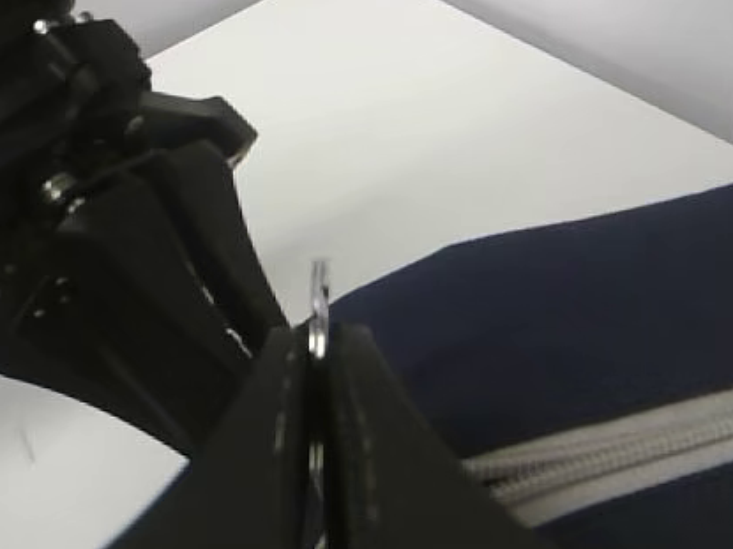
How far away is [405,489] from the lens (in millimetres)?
80

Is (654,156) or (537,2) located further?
(537,2)

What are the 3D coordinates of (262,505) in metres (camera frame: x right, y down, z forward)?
(-0.009, 0.020, 0.077)

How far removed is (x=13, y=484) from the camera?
0.469 meters

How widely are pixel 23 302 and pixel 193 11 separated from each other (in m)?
0.603

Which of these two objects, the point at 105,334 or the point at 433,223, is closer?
the point at 105,334

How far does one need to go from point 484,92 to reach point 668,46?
0.124 meters

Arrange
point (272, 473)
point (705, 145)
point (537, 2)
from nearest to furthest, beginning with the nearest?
1. point (272, 473)
2. point (705, 145)
3. point (537, 2)

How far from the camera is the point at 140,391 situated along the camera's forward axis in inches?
8.46

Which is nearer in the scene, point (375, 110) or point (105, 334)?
point (105, 334)

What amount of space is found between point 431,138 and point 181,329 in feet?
1.370

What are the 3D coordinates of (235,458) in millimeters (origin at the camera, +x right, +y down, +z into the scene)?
(-13, 18, 85)

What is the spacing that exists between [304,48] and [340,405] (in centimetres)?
65.3

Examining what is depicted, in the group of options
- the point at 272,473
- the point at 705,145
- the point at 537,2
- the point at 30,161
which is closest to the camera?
the point at 272,473

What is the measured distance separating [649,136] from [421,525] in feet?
1.712

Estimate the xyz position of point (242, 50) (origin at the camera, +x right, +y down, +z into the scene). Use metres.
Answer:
(-0.107, -0.194, 0.734)

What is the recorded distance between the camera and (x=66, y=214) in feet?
0.662

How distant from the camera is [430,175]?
1.880ft

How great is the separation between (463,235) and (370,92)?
177mm

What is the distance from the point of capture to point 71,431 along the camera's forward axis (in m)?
0.485

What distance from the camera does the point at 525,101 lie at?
23.82 inches

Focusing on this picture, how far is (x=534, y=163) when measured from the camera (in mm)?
560

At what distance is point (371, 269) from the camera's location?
0.525 m
